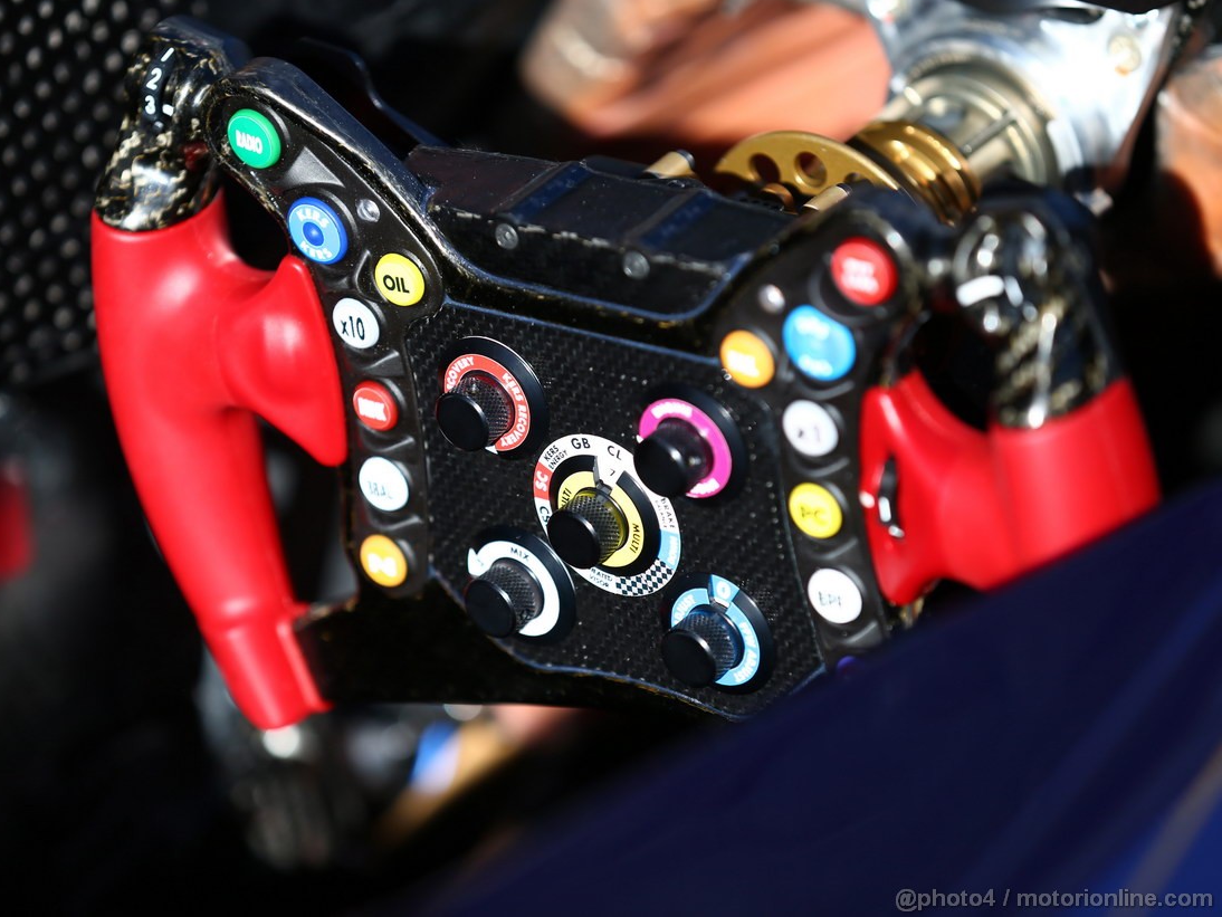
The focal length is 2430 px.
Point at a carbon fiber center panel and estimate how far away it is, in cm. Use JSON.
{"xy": [613, 413], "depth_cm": 53.4}
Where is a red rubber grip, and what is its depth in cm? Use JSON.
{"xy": [211, 436], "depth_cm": 62.2}
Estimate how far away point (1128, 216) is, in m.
0.680
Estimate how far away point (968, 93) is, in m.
0.632
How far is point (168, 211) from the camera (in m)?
0.594
